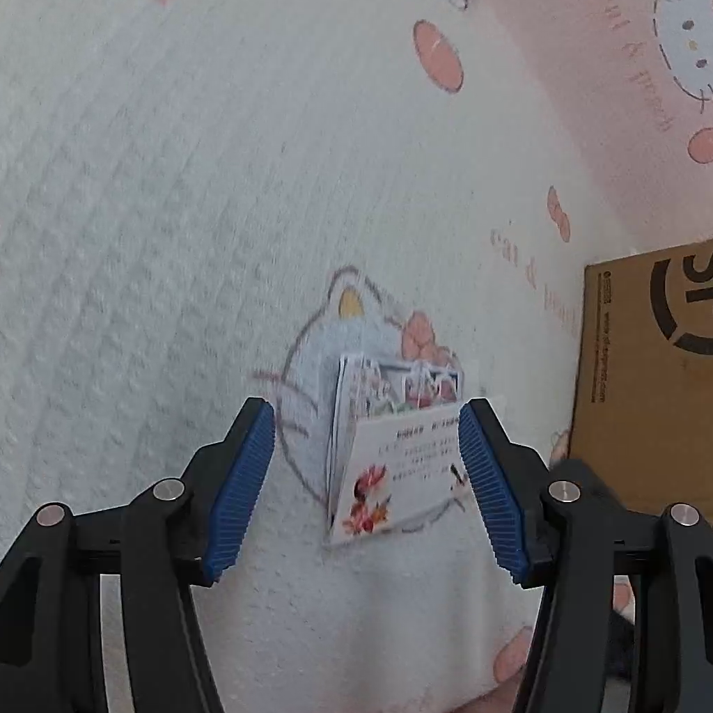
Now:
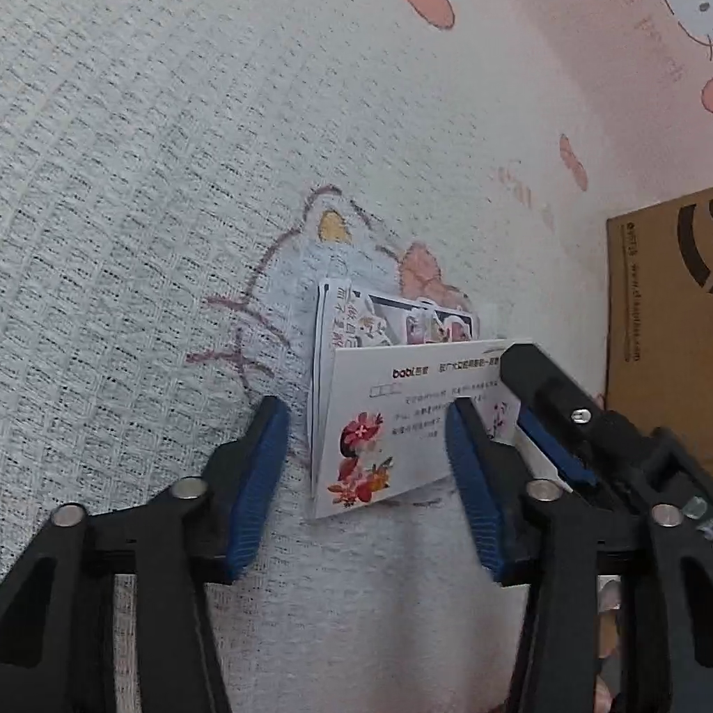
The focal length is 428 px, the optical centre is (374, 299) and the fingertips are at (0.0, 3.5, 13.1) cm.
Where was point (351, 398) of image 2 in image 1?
[366, 455]
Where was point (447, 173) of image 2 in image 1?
[446, 241]
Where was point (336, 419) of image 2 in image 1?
[352, 471]
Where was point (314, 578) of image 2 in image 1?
[324, 591]
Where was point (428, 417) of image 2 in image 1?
[421, 464]
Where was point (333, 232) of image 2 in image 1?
[350, 309]
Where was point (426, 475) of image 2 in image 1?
[416, 507]
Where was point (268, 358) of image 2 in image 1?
[300, 421]
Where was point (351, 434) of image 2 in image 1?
[362, 481]
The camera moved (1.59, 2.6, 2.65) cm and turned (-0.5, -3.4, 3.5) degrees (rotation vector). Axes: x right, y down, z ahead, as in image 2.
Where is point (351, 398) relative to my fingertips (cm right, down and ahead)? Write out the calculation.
Match in image 1: (366, 455)
Lens distortion: too large to triangulate
Depth by eye ≈ 12.3 cm
Right of the camera = (x - centre x) · depth / focal length = (351 - 374) · 12.3 / 428 = -0.7 cm
Down from the camera = (y - centre y) · depth / focal length = (398 - 299) · 12.3 / 428 = 2.8 cm
From the fingertips = (right, down, depth) - fingertips = (-0.7, 2.8, 12.3) - (0.0, 3.5, 13.1) = (-0.7, -0.7, -0.8) cm
Would closing now pinch that exact spot? yes
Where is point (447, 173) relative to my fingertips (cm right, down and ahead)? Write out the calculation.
Match in image 1: (446, 241)
Lens distortion: too large to triangulate
Depth by eye ≈ 20.1 cm
Right of the camera ≈ 3.6 cm
Down from the camera ≈ -6.2 cm
From the fingertips = (right, down, depth) - fingertips = (3.6, -6.2, 20.1) - (0.0, 3.5, 13.1) = (3.6, -9.7, 7.0) cm
Would closing now pinch that exact spot? no
